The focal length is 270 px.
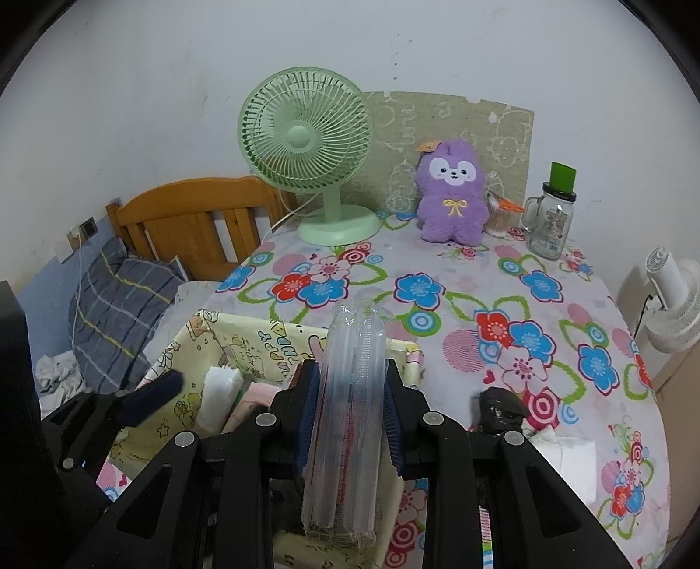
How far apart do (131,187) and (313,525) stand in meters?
1.20

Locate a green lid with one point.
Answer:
(562,178)

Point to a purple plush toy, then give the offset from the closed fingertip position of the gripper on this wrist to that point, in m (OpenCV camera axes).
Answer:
[453,197], offset (0.188, -0.221, 0.305)

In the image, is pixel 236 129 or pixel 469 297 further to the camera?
pixel 236 129

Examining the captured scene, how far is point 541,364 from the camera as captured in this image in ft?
0.83

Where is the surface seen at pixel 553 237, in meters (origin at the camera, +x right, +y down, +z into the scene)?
(0.382, -0.117, 0.385)

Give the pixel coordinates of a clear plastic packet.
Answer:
(350, 394)

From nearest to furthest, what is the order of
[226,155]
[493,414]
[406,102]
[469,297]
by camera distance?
[493,414]
[469,297]
[406,102]
[226,155]

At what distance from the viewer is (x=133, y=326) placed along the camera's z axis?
637mm

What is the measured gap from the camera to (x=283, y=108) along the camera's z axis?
31.3 centimetres

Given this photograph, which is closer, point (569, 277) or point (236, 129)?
point (569, 277)

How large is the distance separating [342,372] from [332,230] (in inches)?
16.76

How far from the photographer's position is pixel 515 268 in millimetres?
403

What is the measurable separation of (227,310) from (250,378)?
0.16 meters

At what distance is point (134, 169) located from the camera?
2.224 ft

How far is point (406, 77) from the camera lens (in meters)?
0.40

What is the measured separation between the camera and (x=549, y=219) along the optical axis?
37.8cm

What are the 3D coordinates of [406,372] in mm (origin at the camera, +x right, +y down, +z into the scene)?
(37, 46, 164)

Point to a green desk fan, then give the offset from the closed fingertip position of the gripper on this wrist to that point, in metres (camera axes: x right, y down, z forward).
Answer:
(306,149), offset (-0.061, -0.257, 0.220)

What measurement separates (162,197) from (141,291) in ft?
1.05

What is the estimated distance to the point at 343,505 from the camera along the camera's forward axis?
0.08 m
